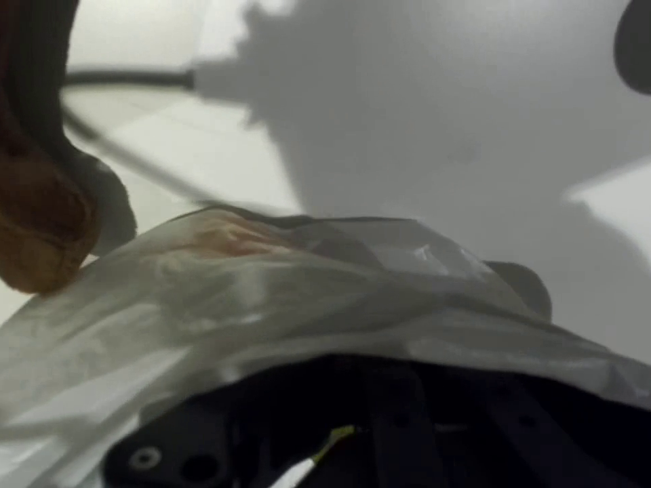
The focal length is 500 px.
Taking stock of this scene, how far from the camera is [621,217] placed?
230 millimetres

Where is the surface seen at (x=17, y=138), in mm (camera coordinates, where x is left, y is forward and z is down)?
(100, 155, -34)

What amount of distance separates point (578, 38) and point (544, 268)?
9.9 centimetres

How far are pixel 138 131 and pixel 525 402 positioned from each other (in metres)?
0.16

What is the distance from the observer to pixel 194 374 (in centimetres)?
11.2

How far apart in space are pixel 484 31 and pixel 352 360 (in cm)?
13.6

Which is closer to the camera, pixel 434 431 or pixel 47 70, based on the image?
pixel 434 431

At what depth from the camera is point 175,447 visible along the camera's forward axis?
86 mm

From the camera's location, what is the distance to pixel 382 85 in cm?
19.0

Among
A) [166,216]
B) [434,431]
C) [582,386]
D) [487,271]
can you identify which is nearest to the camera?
[434,431]

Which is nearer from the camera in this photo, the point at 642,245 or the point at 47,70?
the point at 47,70

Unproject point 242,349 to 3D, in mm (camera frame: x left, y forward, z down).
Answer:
(20, 118, 25)

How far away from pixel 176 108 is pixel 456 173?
4.54 inches

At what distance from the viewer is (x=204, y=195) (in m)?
0.20

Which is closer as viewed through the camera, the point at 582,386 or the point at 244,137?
the point at 582,386

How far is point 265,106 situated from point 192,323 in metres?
0.10

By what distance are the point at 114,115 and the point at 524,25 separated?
0.507 ft

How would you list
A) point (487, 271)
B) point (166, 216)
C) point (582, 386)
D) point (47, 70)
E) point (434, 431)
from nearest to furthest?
point (434, 431), point (582, 386), point (47, 70), point (166, 216), point (487, 271)

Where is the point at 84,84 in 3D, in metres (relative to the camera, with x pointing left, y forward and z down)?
(0.087, 0.175, -0.058)

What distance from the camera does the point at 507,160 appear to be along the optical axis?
0.21m

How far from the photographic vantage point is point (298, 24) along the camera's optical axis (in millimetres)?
176

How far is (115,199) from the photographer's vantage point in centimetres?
19.5

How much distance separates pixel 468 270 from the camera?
0.22 m
